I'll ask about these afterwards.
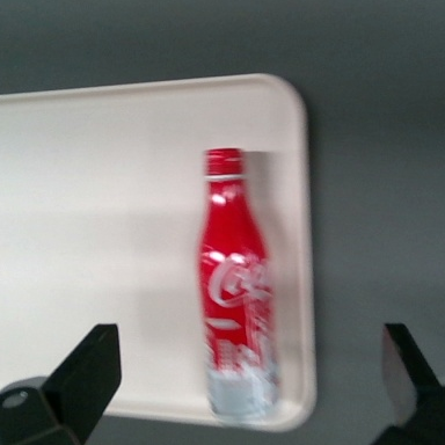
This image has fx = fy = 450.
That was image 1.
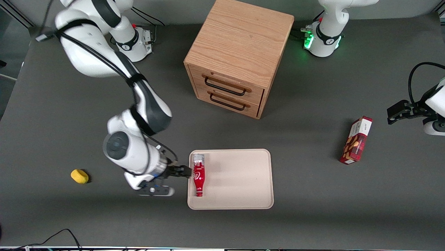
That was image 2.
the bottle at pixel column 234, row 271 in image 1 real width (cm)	5.3
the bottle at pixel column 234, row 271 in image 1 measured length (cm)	19.9
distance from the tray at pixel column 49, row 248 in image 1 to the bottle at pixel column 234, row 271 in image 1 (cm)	18.4
